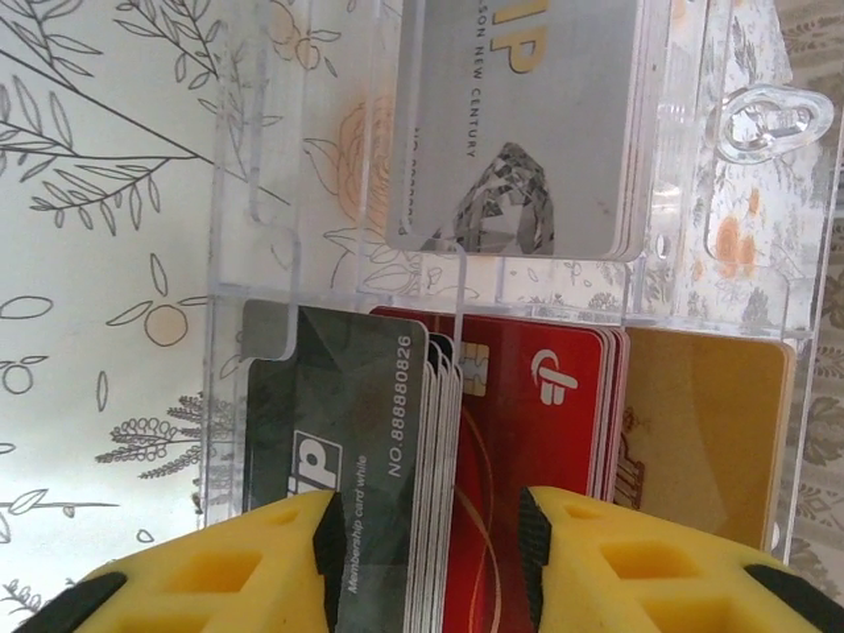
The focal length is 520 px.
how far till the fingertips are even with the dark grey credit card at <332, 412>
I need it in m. 0.019 m.
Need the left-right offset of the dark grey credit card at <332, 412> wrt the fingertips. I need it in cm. Left 2.0 cm.
